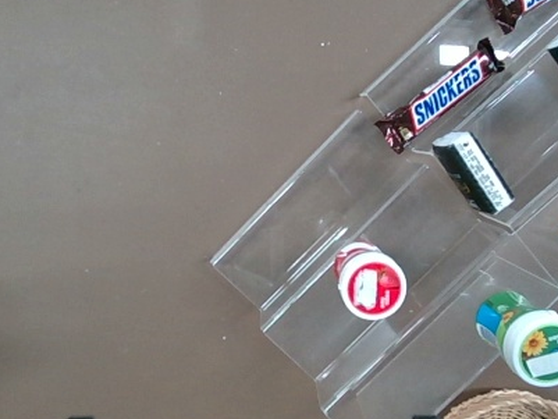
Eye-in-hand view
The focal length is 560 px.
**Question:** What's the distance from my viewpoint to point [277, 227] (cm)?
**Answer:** about 59.7 cm

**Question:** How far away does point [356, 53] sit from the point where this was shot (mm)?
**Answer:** about 581 mm

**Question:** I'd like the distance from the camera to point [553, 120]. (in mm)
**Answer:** about 582 mm

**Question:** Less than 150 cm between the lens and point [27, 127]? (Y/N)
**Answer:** Y

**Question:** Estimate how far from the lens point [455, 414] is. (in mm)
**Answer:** about 597 mm

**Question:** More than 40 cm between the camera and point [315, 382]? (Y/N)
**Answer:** Y

